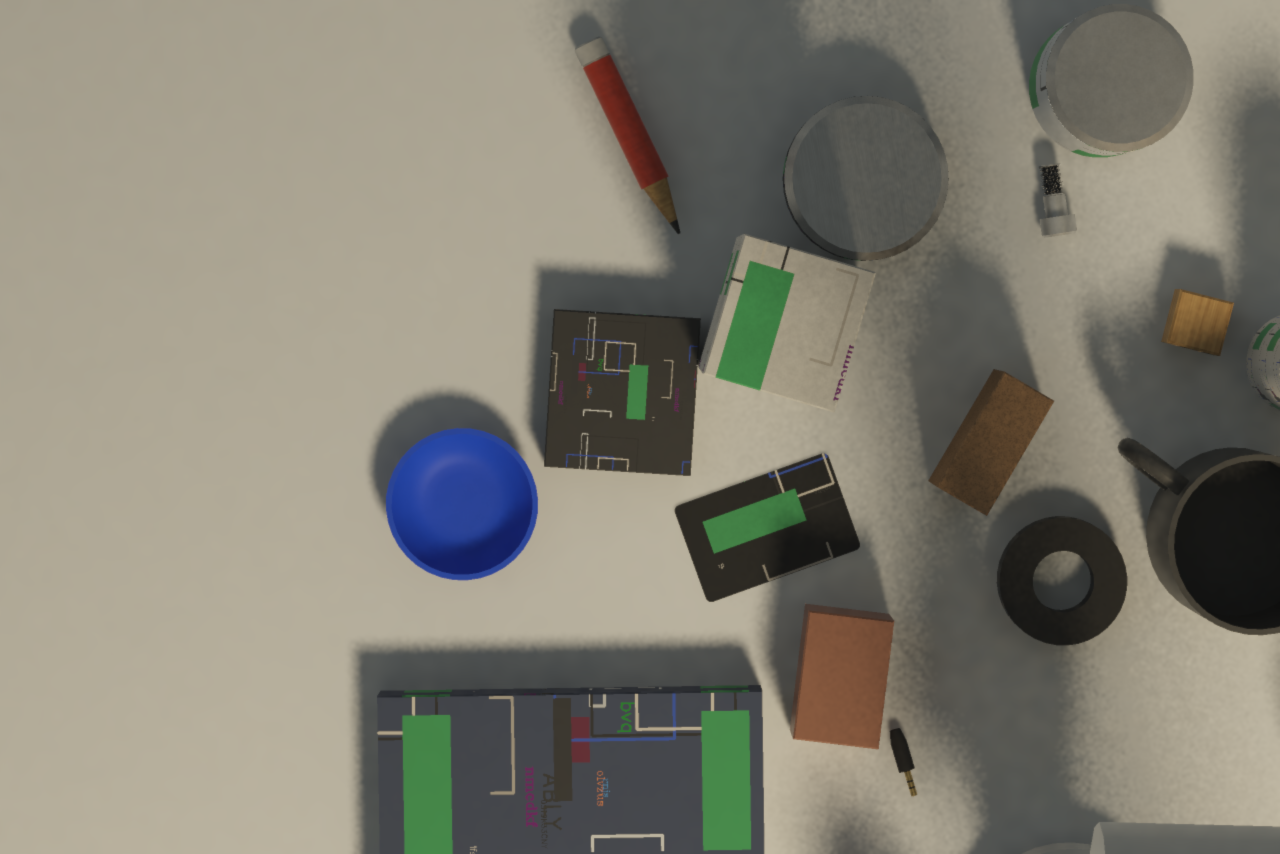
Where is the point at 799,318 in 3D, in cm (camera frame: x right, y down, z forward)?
(7.7, -5.3, 222.8)

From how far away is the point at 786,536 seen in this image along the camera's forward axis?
7.921 feet

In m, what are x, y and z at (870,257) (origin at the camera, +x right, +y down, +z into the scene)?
(0.119, -0.088, 2.378)

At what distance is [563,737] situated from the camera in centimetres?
238.8

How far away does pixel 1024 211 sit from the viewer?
2410 millimetres

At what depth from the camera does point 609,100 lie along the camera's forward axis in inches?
94.20

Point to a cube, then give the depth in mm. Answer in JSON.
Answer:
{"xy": [1197, 322], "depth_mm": 2383}

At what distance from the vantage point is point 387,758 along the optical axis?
7.836ft

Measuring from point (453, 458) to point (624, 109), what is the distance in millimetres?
203

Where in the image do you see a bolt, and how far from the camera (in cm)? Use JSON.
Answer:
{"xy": [1055, 205], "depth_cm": 239.5}

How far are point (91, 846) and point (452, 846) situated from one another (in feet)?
0.64

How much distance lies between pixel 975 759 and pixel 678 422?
0.24 meters

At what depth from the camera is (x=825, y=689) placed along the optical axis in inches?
93.10

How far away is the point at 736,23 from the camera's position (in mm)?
2407

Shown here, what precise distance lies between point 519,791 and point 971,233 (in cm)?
37.5

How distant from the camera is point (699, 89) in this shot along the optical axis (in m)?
2.41
